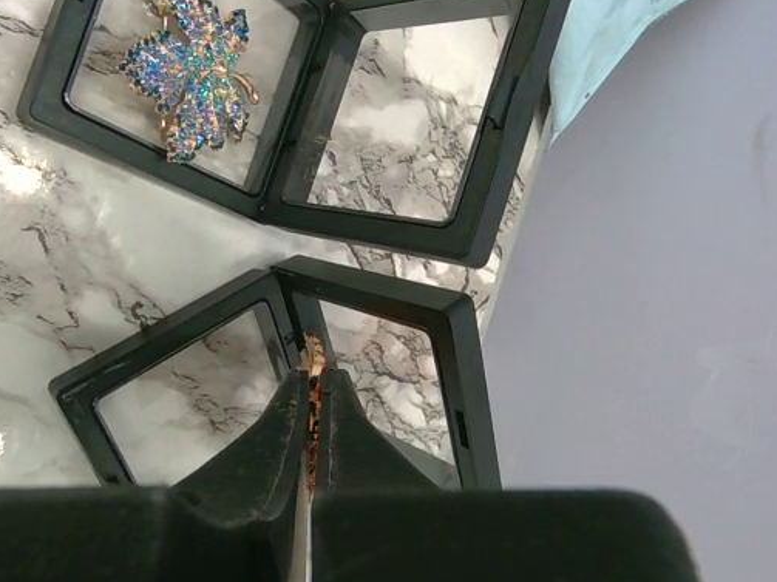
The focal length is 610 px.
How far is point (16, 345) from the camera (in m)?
0.14
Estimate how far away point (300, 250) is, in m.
0.20
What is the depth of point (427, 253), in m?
0.13
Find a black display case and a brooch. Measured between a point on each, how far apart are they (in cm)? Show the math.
Black display case: pixel (334, 23), depth ≈ 17.2 cm
Brooch: pixel (179, 65), depth ≈ 14.2 cm
Offset in the image plane ≈ 4.3 cm
Depth offset = 17.2 − 14.2 = 3.0 cm
Straight-line distance = √(offset in the image plane² + depth offset²) = √(4.3² + 3.0²) = 5.2 cm
